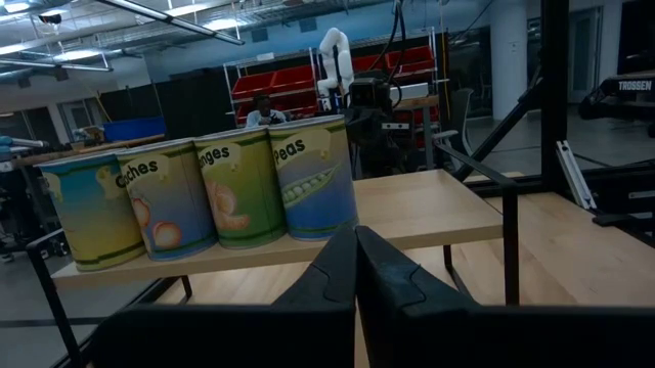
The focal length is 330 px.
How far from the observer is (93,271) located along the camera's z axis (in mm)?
291

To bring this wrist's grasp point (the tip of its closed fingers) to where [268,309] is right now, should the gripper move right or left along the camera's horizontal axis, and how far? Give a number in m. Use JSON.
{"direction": "left", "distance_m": 0.017}

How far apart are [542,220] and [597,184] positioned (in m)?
0.250

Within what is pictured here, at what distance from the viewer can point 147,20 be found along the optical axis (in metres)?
4.196

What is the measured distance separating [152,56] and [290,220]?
502.1 cm

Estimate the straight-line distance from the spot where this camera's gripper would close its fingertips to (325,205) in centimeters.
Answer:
16.4

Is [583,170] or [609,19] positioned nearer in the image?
[583,170]

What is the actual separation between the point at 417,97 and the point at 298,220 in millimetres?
2725

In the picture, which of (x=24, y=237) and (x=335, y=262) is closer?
(x=335, y=262)

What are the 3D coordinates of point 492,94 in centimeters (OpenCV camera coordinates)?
(203.7, -116.4, 411.9)

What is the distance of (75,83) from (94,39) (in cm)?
62.6

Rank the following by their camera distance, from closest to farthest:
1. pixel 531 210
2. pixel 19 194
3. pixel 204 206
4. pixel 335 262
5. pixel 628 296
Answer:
pixel 335 262, pixel 204 206, pixel 628 296, pixel 531 210, pixel 19 194

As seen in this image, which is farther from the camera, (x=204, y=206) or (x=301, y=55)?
(x=301, y=55)

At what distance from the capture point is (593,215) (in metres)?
0.549

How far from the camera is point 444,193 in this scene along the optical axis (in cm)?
32.6

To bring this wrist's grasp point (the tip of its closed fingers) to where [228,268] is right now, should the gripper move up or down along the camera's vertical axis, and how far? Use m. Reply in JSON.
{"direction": "down", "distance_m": 0.050}

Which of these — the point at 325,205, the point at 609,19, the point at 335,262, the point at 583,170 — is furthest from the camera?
the point at 609,19

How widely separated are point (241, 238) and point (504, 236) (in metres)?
0.214

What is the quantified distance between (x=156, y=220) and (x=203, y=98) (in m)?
4.671

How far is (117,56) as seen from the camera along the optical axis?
4.250 meters

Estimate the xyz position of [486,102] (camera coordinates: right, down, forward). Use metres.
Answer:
(1.965, -1.077, 4.132)

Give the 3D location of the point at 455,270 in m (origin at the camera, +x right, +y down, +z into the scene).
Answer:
(0.174, 0.115, 0.456)

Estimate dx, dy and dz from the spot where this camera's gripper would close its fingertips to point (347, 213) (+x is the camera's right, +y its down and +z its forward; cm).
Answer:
(0.5, 0.3, 17.3)

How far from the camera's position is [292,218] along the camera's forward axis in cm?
28.7

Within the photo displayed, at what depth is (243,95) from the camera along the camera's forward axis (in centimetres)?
469.2

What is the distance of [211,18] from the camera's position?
14.104ft

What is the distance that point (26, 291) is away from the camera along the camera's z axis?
2792 mm
